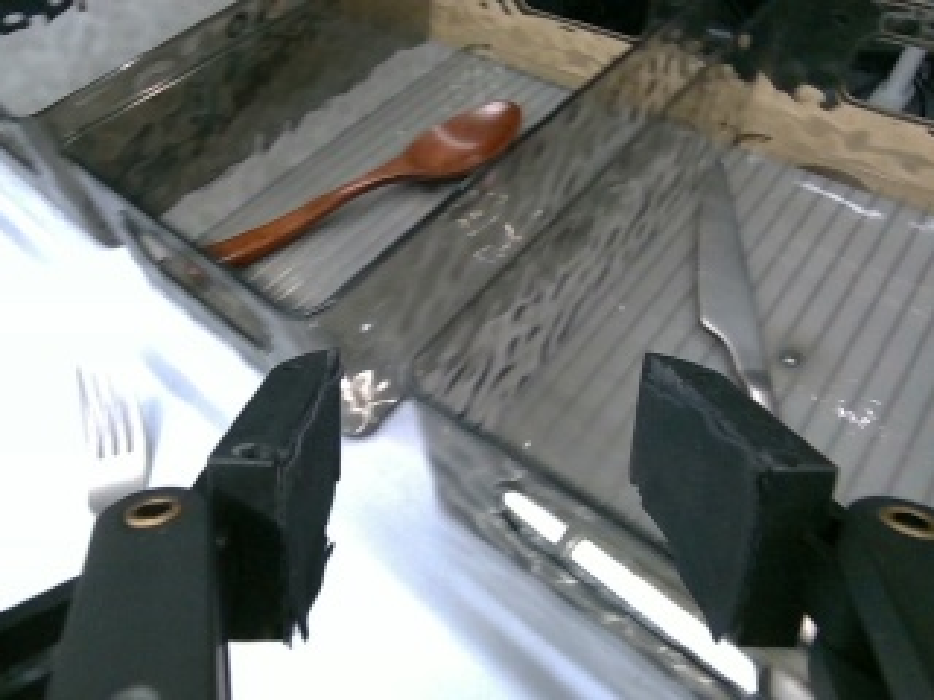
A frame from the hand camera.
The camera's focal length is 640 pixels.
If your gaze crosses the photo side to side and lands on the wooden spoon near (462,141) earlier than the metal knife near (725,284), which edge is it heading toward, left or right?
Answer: right
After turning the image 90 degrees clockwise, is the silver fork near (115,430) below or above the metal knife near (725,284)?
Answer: above
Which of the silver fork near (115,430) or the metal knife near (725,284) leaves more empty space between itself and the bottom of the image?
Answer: the metal knife
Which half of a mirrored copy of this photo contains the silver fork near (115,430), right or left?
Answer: right
